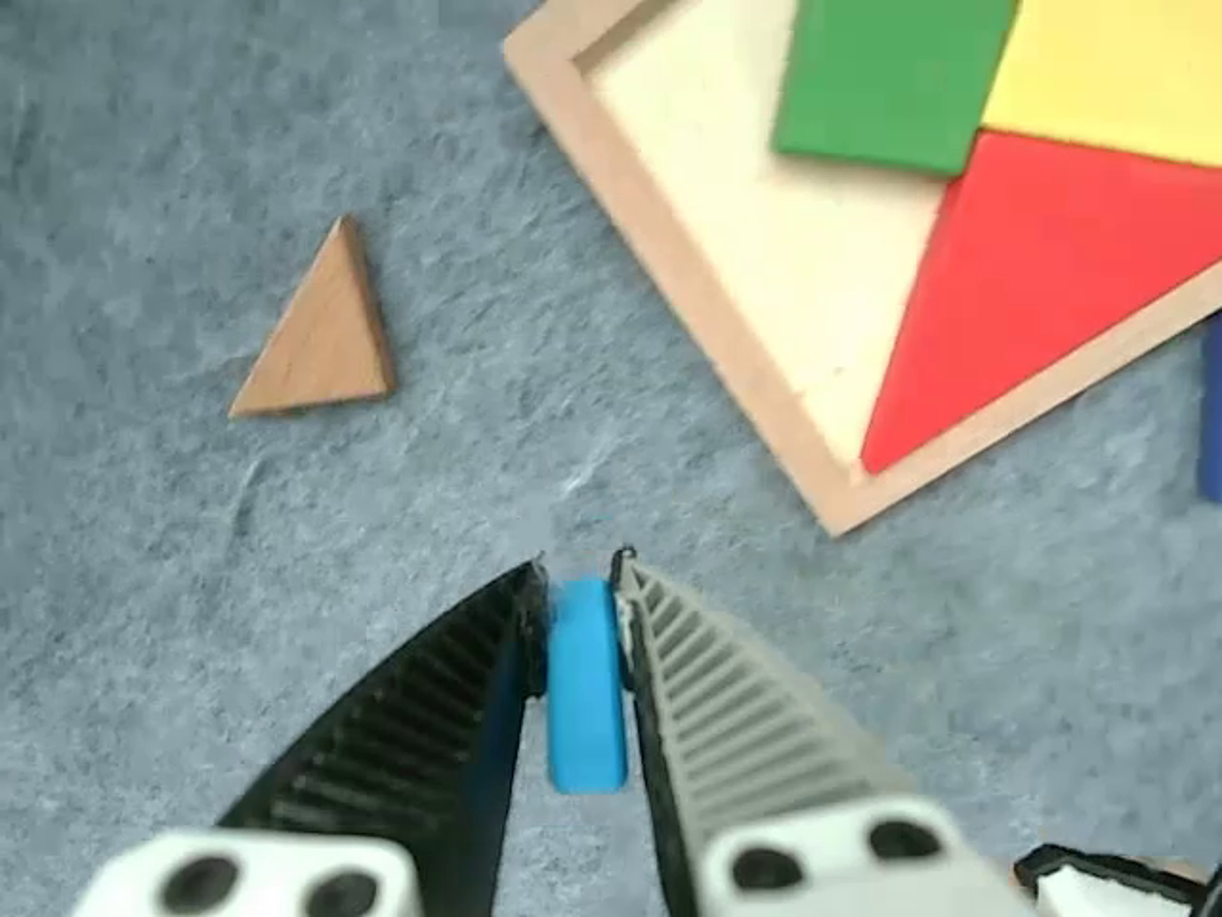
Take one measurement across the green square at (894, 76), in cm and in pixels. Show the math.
Actual span: about 3.6 cm
Opposite edges: (786, 61), (989, 90)
Span in the image = sqrt((989 - 786)^2 + (90 - 61)^2) = 205 px
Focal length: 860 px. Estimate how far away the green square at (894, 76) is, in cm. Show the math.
Depth = focal length * actual span / span in the image = 860 * 3.6 / 205 = 15.1 cm
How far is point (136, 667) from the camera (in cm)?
22.0
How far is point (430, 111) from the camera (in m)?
0.162
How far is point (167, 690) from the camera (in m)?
0.224
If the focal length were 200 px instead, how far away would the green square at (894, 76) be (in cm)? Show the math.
Depth = focal length * actual span / span in the image = 200 * 3.6 / 205 = 3.5 cm
